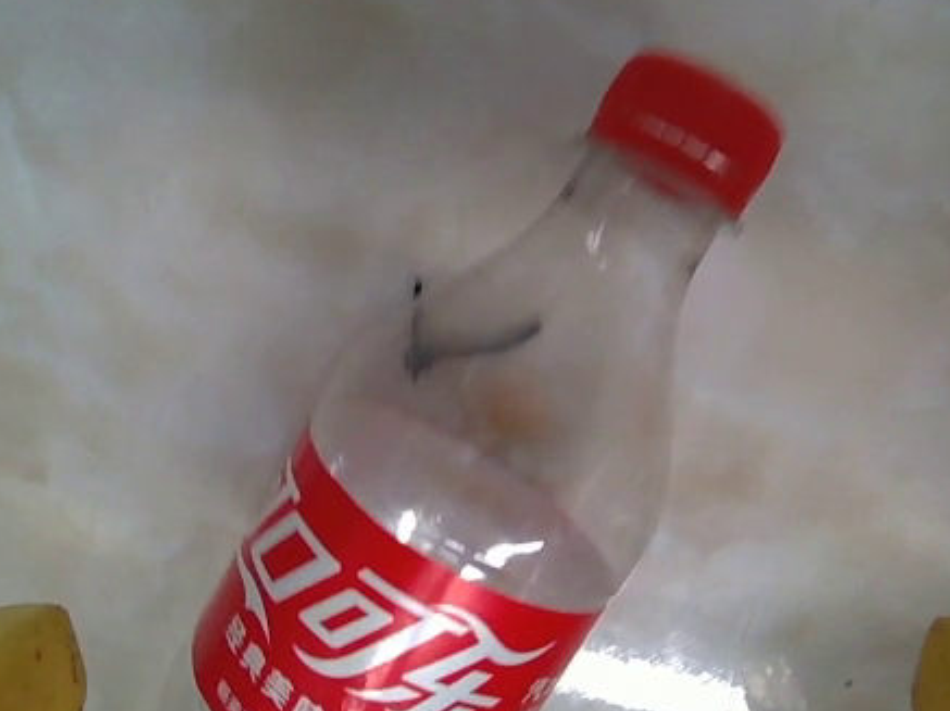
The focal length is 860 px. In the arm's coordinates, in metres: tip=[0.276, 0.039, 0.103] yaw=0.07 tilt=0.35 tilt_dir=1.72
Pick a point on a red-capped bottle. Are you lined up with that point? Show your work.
Red-capped bottle: at (468, 499)
Going straight down, the gripper lands at: (503, 546)
Error right in the picture: about -0.006 m
Error up in the picture: about 0.006 m
Picture right, in the arm's axes = (cos(yaw), sin(yaw)) = (cos(0.07), sin(0.07)) = (0.998, 0.070)
Picture up, in the arm's axes = (-sin(yaw), cos(yaw)) = (-0.070, 0.998)
Move = error right * picture right + error up * picture up = -0.006 * (0.998, 0.070) + 0.006 * (-0.070, 0.998) = (-0.006, 0.006) m
Target = tip + move = (0.276, 0.039) + (-0.006, 0.006) = (0.270, 0.045) m
Length of the move = sqrt((-0.006)^2 + 0.006^2) = 0.008 m
Lined up (within 0.02 m)? 0.008 < 0.02, so yes
